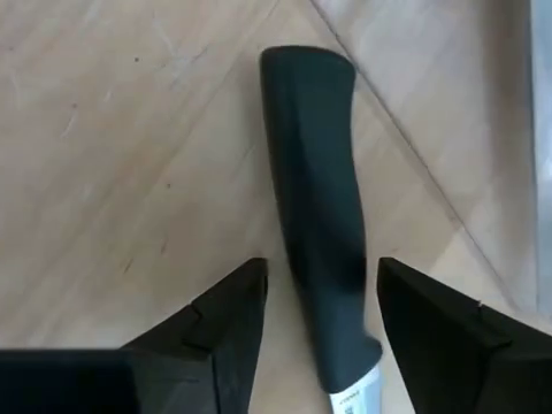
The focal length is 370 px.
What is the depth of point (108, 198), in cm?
8.7
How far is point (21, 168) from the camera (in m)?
0.080
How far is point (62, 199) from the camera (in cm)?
8.4
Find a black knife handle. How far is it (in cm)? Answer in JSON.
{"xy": [308, 207], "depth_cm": 9.8}
